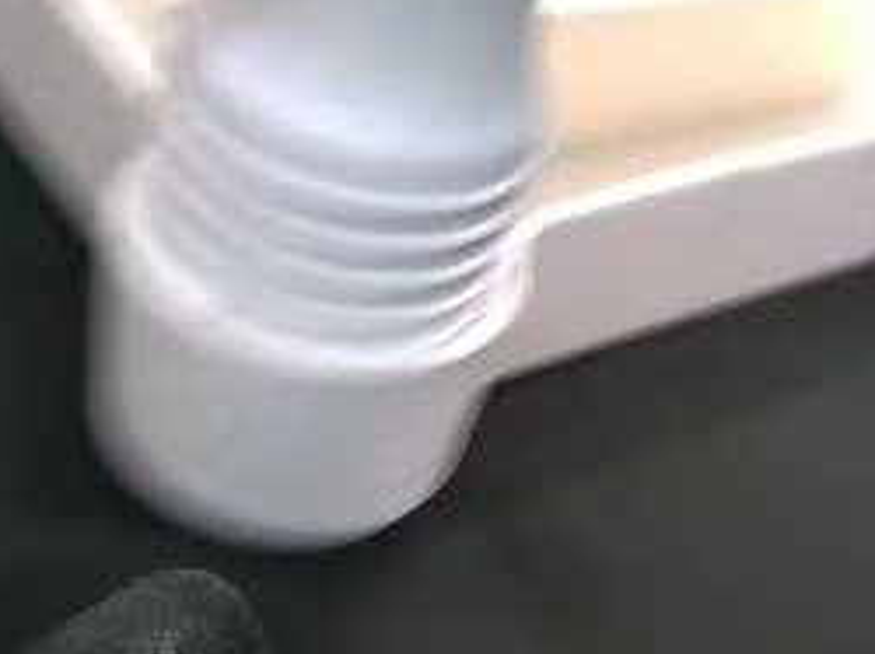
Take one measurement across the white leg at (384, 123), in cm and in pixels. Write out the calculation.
Physical size ≈ 4.7 cm
Edges: (170, 72), (538, 160)
Size in the image = √((538 − 170)² + (160 − 72)²) = 378 px
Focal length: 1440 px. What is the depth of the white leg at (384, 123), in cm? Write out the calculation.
Distance from the camera = focal length × physical size / size in the image = 1440 × 4.7 / 378 = 17.9 cm
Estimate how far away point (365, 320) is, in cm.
18.6
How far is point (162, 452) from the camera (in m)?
0.204
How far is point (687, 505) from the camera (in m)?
0.248
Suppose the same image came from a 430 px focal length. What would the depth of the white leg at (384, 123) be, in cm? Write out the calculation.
Distance from the camera = focal length × physical size / size in the image = 430 × 4.7 / 378 = 5.3 cm
